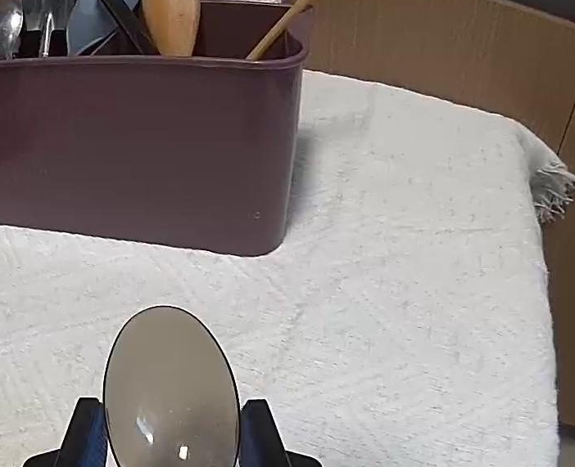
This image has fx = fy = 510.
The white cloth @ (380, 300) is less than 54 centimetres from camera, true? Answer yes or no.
yes
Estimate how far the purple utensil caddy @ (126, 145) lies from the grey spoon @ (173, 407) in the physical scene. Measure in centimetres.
~12.4 centimetres
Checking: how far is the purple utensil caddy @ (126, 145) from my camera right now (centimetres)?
~20.9 centimetres
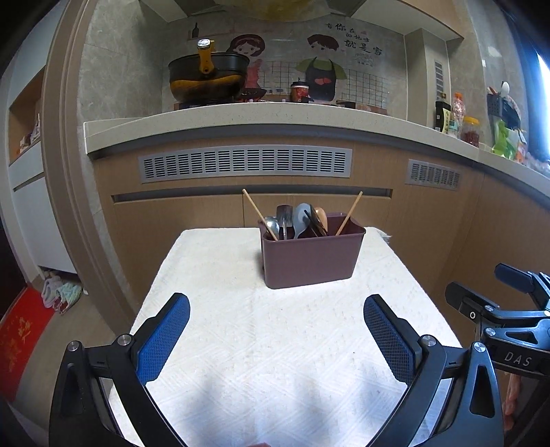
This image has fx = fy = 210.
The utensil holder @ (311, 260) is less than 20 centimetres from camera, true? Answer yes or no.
no
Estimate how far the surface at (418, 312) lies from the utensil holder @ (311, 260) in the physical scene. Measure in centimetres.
~23.3 centimetres
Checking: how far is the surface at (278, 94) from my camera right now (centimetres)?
~89.5 centimetres
